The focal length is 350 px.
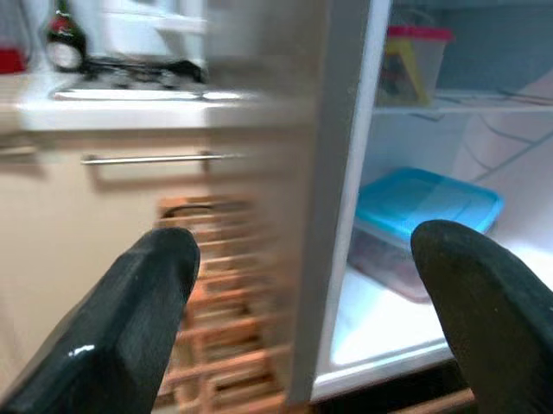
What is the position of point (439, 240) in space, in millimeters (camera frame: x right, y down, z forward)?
(39, 8, 87)

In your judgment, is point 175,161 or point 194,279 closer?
point 194,279

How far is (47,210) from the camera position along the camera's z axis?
1.895ft

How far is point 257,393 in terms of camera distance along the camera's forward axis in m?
0.322

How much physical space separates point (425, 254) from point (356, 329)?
0.263 metres

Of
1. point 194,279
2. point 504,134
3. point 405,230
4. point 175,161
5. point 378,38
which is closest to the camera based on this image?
point 194,279

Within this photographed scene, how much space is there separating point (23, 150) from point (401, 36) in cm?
54.9

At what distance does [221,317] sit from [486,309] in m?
0.359

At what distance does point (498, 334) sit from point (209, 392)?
0.985 ft

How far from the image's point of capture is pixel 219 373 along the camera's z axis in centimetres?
32.5

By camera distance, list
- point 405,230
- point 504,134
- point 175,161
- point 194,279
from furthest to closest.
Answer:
point 175,161 > point 504,134 > point 405,230 > point 194,279

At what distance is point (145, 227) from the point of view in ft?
2.107

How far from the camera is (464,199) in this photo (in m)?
0.423

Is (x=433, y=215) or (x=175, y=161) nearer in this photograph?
(x=433, y=215)

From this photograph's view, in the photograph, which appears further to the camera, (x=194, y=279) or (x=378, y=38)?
(x=378, y=38)

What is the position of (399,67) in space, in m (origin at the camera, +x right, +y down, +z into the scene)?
(0.113, -0.134, 0.334)

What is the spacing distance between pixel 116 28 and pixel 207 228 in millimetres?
580

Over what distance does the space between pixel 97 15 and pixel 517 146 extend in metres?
0.938

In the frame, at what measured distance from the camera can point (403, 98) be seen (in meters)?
0.346

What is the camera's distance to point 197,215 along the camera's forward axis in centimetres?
60.2

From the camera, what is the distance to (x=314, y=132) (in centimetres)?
20.9

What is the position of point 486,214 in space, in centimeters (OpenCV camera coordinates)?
(22.9, 0.8, 39.4)

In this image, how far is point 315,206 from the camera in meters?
0.229
